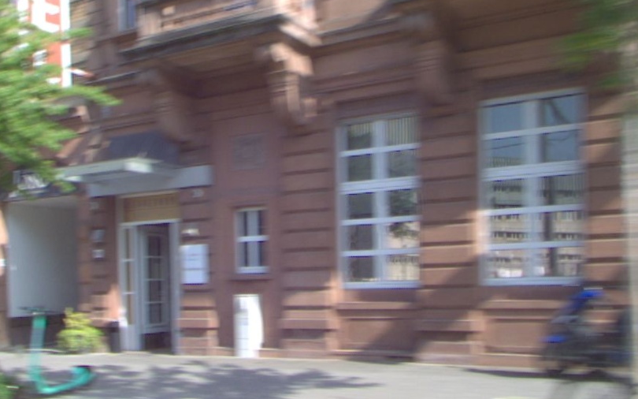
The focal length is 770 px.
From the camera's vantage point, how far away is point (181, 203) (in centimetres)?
1380

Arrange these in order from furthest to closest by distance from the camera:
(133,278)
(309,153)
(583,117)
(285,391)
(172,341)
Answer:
1. (172,341)
2. (133,278)
3. (309,153)
4. (583,117)
5. (285,391)

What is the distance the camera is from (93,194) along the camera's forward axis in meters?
14.8

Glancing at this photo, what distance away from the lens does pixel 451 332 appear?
11.3m

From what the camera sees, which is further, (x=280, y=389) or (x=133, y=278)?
(x=133, y=278)

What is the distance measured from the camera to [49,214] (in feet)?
57.7

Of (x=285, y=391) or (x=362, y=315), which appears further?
(x=362, y=315)

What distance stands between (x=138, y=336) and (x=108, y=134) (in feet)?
12.4

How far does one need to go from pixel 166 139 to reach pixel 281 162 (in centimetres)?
206

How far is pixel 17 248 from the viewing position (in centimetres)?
1669

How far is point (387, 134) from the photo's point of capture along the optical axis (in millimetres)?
12975

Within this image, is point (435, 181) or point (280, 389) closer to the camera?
point (280, 389)

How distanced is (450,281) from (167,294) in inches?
255

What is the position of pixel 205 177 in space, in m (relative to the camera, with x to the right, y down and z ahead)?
(-2.01, -0.37, 13.63)

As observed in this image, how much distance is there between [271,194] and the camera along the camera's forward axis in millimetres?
13129

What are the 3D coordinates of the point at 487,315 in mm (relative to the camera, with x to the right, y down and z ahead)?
(2424, 1611, 11306)

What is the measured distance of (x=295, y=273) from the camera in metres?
12.7

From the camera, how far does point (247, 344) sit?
1291 cm

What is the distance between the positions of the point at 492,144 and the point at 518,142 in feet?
1.34

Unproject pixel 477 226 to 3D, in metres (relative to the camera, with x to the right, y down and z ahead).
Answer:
(2.28, 0.40, 11.47)

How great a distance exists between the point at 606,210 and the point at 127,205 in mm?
8685

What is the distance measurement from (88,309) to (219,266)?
3179 millimetres

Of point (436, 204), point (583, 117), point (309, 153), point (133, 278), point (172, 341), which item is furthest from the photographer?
point (172, 341)
